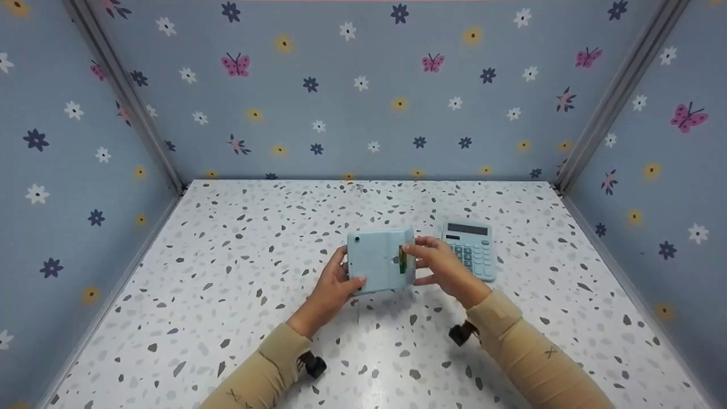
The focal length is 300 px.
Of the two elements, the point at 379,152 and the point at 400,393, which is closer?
the point at 400,393

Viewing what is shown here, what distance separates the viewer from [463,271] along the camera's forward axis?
498mm

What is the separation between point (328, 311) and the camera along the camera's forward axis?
0.502 meters

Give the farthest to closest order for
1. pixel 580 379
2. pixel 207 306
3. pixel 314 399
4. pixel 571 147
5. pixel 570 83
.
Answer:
pixel 571 147 → pixel 570 83 → pixel 207 306 → pixel 314 399 → pixel 580 379

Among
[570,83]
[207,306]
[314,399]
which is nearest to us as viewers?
[314,399]

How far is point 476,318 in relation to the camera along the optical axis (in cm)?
47.5

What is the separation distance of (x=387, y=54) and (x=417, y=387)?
2.279 ft

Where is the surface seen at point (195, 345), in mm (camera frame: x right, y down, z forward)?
(-331, 258, 562)

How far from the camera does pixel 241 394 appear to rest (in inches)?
16.34

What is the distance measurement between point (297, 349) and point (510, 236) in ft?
1.906

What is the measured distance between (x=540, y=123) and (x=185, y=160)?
1.021m

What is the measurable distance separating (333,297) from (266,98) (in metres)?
0.540

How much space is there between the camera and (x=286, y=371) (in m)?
0.458

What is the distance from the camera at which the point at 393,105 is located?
2.548 ft

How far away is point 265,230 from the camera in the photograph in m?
0.771

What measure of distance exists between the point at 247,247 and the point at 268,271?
0.315ft

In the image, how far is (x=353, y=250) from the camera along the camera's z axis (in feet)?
1.797

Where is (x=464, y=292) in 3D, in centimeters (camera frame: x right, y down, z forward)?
(15.3, 13.9, 49.3)

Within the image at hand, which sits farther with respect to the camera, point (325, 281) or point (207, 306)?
point (207, 306)

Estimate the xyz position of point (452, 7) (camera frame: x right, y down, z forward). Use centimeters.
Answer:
(17.2, -43.1, 64.2)

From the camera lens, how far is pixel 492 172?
939 millimetres

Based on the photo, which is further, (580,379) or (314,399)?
(314,399)

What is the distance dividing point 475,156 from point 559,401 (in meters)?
0.653
